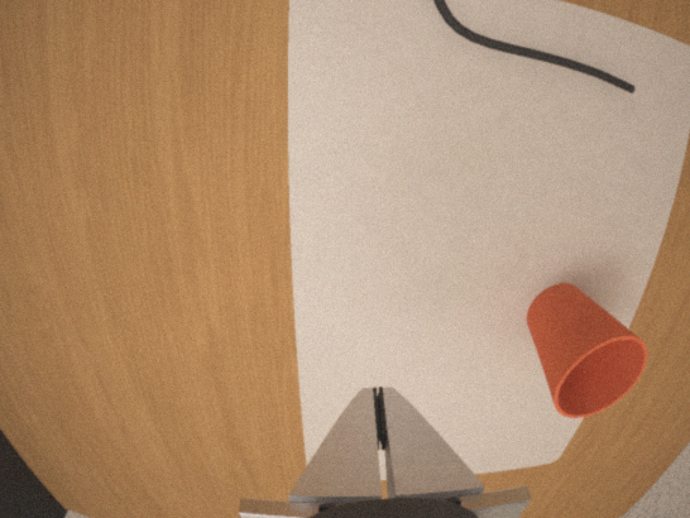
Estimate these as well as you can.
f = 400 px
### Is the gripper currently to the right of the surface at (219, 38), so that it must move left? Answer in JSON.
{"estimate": true}

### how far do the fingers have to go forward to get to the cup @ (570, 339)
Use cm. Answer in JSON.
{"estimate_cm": 7.2}

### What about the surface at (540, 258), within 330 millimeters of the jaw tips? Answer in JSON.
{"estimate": true}

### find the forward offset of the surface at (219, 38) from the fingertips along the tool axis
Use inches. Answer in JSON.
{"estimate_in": 5.7}

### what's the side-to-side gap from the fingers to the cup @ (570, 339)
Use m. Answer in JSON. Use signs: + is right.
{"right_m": 0.137}

